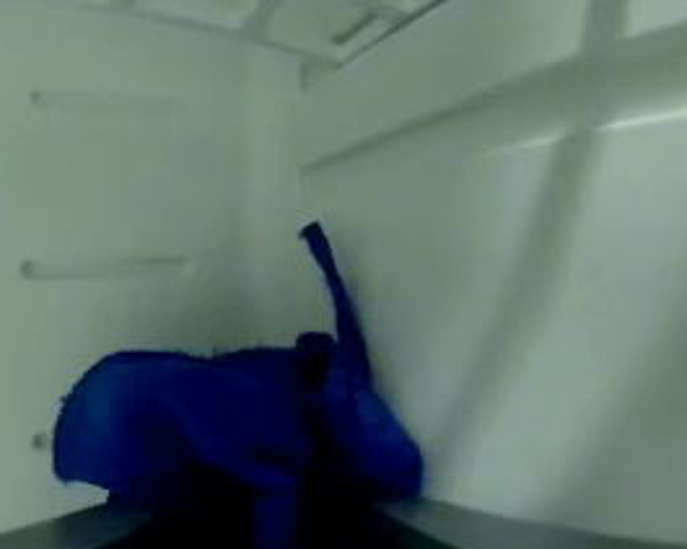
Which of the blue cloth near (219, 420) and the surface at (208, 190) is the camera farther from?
the surface at (208, 190)
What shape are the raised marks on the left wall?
They are long, thin horizontal bars with rounded ends.
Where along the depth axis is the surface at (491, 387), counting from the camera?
around 7.9 centimeters
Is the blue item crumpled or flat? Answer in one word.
Crumpled
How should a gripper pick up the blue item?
Pinch a raised part of it firmly and lift slowly, keeping clear of the walls.
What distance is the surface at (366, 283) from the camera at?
around 12.4 centimeters
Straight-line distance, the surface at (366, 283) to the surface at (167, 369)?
around 6.5 centimeters
